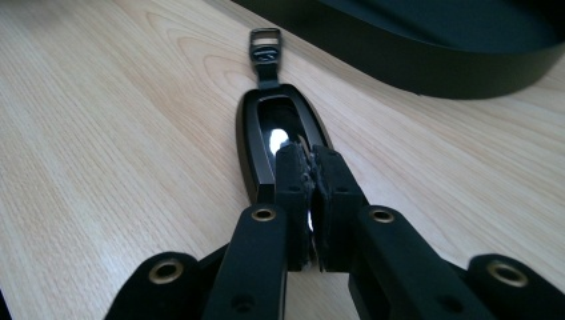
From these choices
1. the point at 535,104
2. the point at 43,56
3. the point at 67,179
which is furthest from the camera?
the point at 43,56

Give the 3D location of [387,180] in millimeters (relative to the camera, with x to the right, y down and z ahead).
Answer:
(48, 9, 131)

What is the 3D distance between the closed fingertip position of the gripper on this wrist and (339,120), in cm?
5.2

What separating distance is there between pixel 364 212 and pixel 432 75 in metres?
0.11

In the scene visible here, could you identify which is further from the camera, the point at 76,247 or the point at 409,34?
the point at 409,34

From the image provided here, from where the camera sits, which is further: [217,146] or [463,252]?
[217,146]

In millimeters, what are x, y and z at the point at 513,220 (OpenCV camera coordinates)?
(96, 25, 119)

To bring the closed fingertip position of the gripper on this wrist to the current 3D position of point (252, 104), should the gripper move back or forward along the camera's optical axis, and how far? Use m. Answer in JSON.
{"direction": "forward", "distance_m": 0.020}

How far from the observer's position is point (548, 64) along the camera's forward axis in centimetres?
15.1

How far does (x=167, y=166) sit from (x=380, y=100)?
0.12m

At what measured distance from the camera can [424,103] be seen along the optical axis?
6.20 inches

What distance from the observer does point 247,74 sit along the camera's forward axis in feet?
0.57

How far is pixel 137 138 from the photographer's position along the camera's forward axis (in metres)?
0.15

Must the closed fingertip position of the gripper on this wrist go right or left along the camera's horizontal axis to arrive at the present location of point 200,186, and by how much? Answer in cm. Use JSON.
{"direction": "left", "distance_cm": 4.6}

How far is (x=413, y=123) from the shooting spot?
0.15 metres

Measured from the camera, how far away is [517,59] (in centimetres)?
13.7

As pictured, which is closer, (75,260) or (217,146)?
(75,260)

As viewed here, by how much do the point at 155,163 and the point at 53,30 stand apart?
0.15 metres

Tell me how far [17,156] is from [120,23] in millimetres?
118

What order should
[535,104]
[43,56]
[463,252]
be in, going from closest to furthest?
[463,252]
[535,104]
[43,56]

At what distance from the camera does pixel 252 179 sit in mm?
101

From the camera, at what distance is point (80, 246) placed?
0.381ft

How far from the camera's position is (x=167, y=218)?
0.12 meters

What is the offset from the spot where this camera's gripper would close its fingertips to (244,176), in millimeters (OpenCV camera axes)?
(-24, 0, 3)

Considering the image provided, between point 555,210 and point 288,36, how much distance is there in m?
0.17

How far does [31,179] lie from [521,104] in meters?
0.25

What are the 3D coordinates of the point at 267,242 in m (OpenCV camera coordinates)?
(-0.003, 0.018, 0.063)
